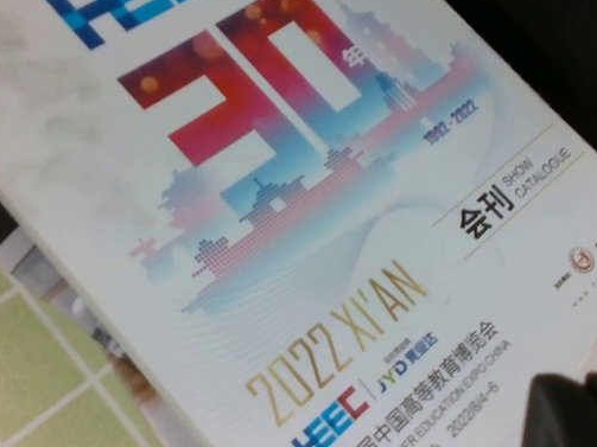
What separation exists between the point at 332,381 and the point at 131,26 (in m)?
0.154

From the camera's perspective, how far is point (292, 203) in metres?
0.265

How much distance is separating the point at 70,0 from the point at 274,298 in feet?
0.454

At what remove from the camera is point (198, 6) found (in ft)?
0.943

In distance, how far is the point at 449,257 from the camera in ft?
0.899

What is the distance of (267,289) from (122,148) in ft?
0.238

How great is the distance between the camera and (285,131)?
27.6 cm

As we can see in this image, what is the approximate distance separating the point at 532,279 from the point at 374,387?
80 millimetres

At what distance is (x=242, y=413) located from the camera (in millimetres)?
232

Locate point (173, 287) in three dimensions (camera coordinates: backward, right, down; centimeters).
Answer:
(-24.2, -4.2, 2.2)

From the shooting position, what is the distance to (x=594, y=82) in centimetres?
30.4

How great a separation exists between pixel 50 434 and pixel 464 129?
197 mm

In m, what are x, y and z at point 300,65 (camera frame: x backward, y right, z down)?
(-0.289, 0.001, -0.064)

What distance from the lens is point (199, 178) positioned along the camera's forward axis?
260mm

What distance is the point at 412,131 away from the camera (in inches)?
11.46

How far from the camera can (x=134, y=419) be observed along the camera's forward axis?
0.256m

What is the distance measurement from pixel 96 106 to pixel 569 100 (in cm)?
19.9

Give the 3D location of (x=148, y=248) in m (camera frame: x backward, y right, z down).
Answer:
(-0.245, -0.051, 0.009)
